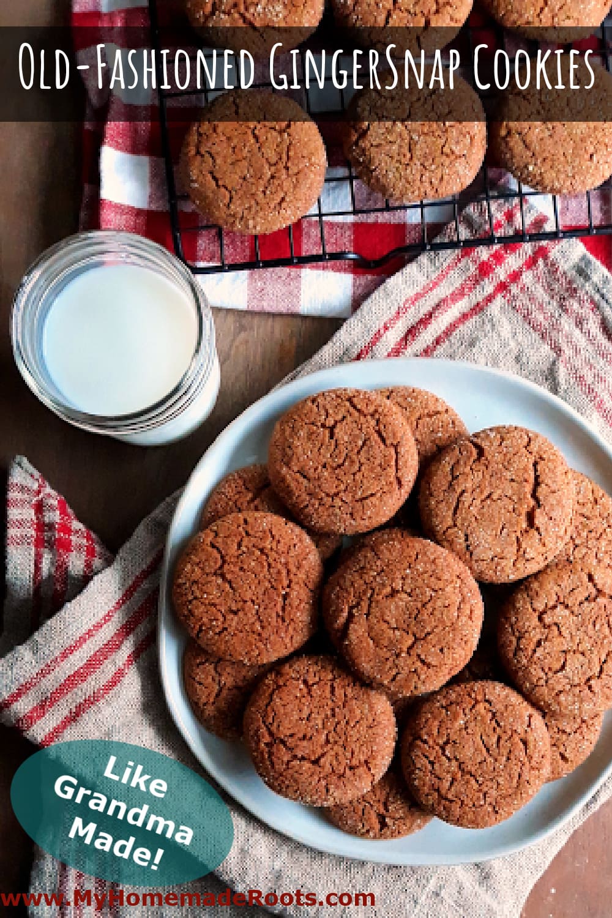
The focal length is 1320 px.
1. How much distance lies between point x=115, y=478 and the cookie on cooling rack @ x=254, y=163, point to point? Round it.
14 centimetres
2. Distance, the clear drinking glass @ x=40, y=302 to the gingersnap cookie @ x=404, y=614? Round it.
19 centimetres
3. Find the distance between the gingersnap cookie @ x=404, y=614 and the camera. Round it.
49 centimetres
